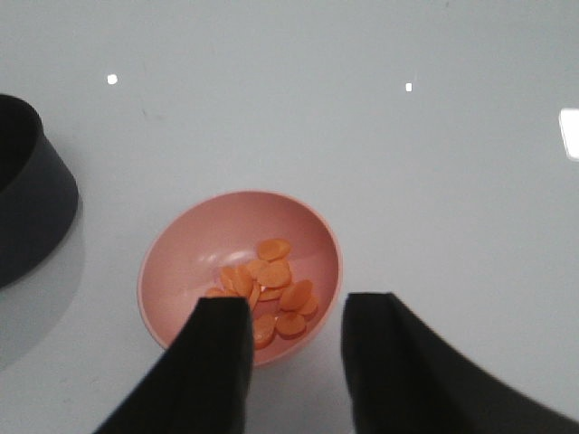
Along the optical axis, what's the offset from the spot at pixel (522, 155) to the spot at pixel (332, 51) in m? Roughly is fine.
roughly 0.13 metres
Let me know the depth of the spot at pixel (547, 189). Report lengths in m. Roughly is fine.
roughly 0.38 metres
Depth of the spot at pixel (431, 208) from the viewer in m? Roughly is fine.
roughly 0.38 metres
